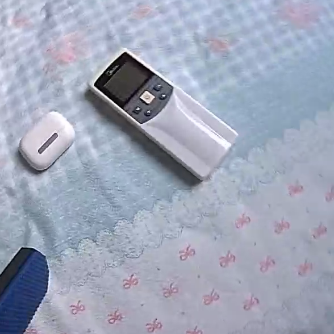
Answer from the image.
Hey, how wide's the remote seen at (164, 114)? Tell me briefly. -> About 5.5 centimeters.
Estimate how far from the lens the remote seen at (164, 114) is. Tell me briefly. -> About 32.2 centimeters.
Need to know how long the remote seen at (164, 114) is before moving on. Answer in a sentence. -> I'd say 14.2 centimeters.
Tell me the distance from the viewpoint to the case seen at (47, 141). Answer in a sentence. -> It's about 32.3 centimeters away.
